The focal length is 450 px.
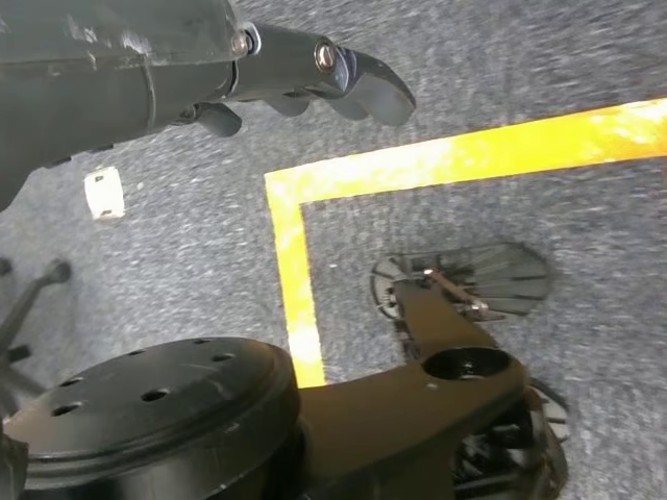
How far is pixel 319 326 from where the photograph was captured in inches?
30.98

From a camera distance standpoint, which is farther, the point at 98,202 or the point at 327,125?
the point at 98,202

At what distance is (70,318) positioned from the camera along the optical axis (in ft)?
3.983

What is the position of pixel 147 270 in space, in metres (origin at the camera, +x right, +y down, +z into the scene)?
(-0.429, 0.047, 1.005)

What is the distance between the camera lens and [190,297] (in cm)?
94.8

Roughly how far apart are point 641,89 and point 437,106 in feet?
0.728

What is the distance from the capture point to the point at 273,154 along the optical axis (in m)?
0.768

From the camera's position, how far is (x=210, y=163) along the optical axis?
84.8cm

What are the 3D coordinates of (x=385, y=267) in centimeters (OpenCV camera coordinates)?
(7.5, 2.6, 68.1)

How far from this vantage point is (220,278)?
0.891 meters

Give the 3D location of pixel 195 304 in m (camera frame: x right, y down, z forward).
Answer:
(-0.297, 0.117, 0.945)

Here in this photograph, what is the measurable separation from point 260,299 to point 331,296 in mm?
162

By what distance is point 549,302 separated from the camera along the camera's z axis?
1.939ft

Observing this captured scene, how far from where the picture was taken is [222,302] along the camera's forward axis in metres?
0.901

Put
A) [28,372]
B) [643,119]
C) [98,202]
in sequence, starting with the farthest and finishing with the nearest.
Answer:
[28,372], [98,202], [643,119]

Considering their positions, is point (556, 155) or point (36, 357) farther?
point (36, 357)

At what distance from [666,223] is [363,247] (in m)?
0.375

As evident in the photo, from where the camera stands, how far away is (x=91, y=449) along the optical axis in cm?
12.8

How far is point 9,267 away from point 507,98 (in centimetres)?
146.3

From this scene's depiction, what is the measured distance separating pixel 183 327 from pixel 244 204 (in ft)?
1.125

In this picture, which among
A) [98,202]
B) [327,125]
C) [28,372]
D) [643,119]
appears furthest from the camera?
[28,372]

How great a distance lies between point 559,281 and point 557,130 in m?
0.184

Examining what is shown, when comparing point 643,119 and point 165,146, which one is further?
point 165,146
